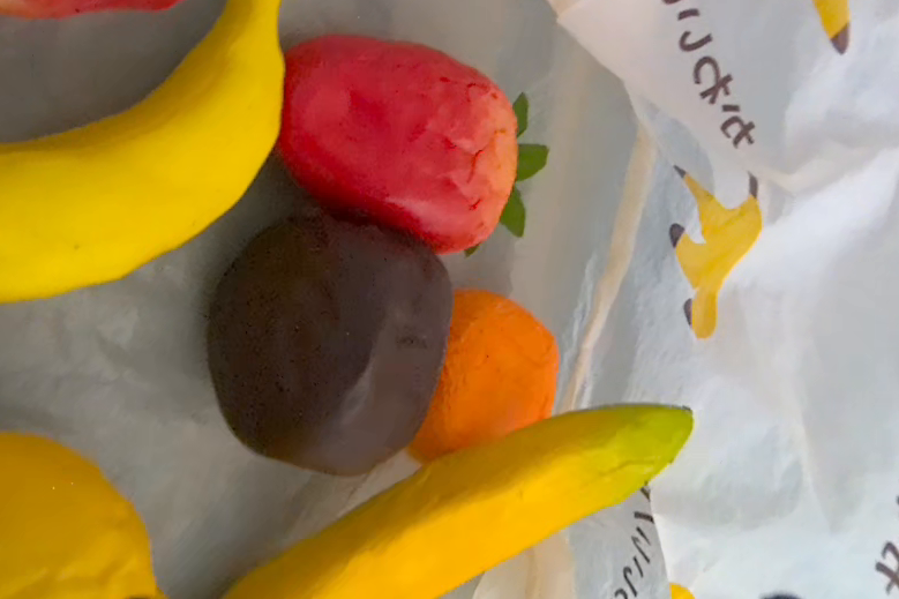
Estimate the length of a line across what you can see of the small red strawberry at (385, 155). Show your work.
Physical span ≈ 4.5 cm
Opposite edges: (361, 214), (429, 49)
Apparent span = √((429 - 361)² + (214 - 49)²) = 178 px
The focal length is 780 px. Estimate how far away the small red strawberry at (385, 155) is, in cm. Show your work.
Depth = focal length · physical span / apparent span = 780 · 4.5 / 178 = 19.7 cm
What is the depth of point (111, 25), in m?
0.168
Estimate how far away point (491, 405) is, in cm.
22.2
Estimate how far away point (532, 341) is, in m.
0.232
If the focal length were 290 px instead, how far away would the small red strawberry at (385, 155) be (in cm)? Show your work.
Depth = focal length · physical span / apparent span = 290 · 4.5 / 178 = 7.3 cm
